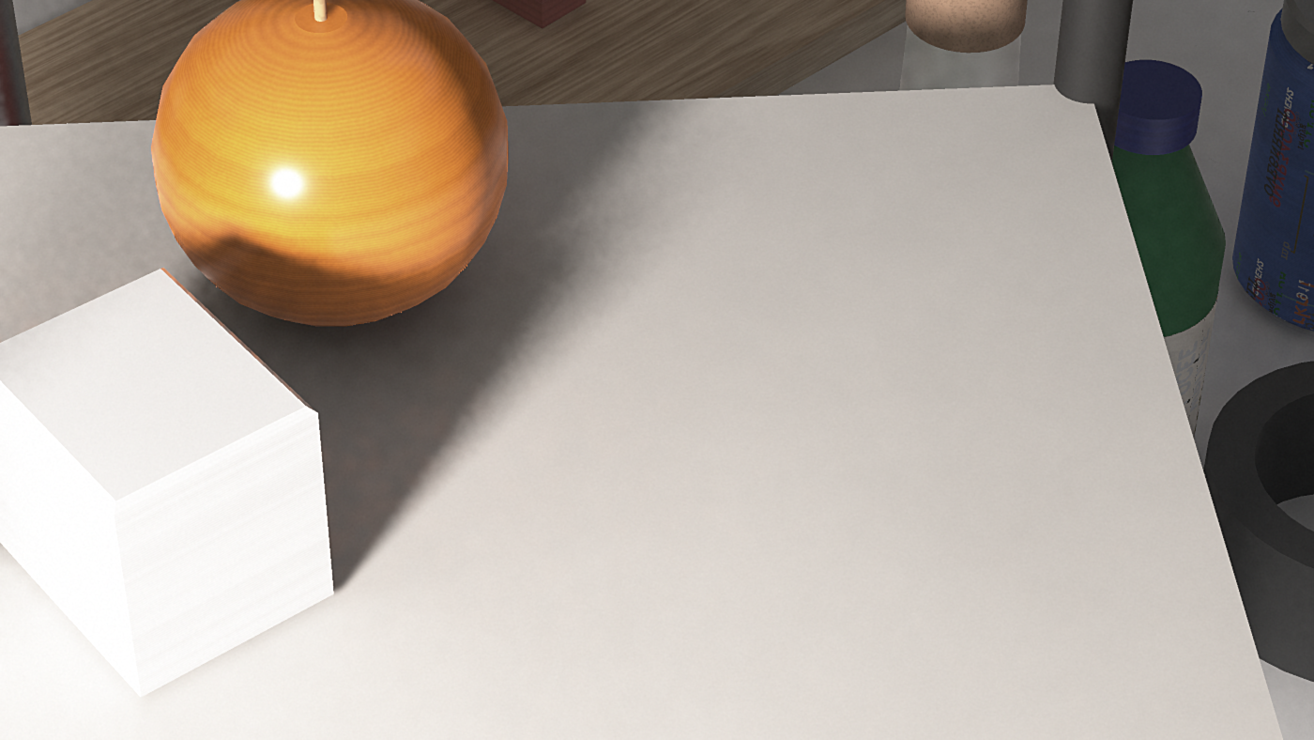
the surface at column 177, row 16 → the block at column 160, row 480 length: 73.1 cm
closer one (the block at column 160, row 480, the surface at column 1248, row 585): the block at column 160, row 480
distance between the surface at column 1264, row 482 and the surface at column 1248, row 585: 6.2 cm
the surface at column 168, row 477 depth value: 53.9 cm
